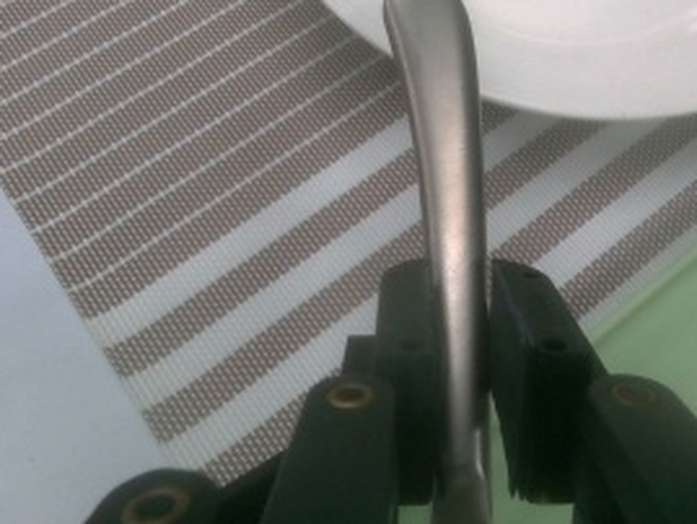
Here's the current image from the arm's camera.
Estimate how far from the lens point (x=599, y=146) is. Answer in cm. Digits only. 18.5
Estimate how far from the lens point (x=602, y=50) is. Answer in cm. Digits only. 18.2
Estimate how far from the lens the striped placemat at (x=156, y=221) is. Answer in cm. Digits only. 18.8
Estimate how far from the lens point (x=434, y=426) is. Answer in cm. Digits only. 7.3
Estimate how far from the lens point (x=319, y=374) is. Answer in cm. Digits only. 17.0
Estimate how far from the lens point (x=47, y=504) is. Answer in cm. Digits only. 16.4
